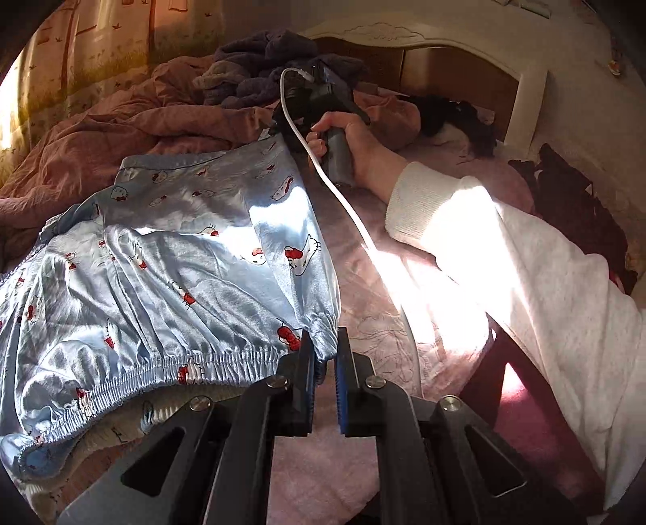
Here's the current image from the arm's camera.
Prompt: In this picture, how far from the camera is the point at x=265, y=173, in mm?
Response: 299 mm

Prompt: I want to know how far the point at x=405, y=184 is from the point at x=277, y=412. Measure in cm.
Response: 22.9 cm

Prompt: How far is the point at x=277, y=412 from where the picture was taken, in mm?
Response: 67 mm

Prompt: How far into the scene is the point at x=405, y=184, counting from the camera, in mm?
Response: 229 mm

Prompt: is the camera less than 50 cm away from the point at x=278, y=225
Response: Yep

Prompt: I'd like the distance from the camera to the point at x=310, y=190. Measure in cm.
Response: 30.7 cm

